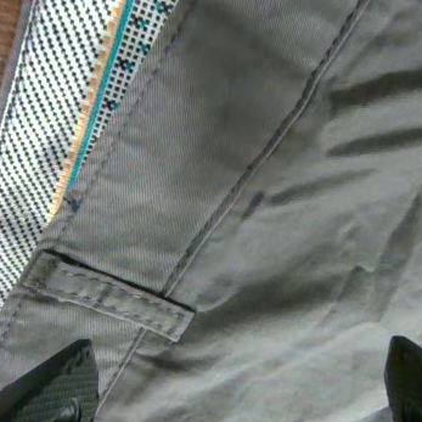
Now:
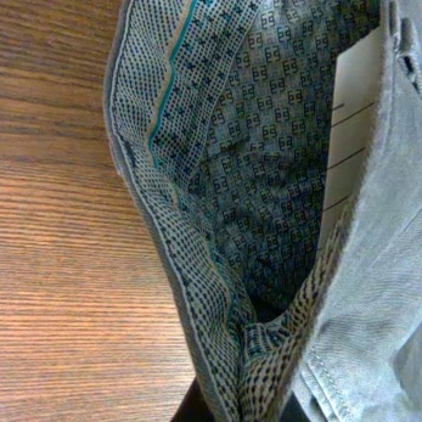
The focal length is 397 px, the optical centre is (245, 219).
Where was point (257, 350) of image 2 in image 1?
on the gripper
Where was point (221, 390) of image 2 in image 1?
on the gripper
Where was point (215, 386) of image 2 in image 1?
on the gripper
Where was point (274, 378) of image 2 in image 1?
on the gripper
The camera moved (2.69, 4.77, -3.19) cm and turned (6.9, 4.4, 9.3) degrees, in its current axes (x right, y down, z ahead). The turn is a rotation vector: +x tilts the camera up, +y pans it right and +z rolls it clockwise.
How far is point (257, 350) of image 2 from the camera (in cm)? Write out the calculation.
Same point in image 1: it moves with the camera, so can't triangulate
Estimated depth ~ 8.6 cm
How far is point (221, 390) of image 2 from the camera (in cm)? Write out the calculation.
Same point in image 1: it moves with the camera, so can't triangulate
Estimated depth ~ 6.9 cm
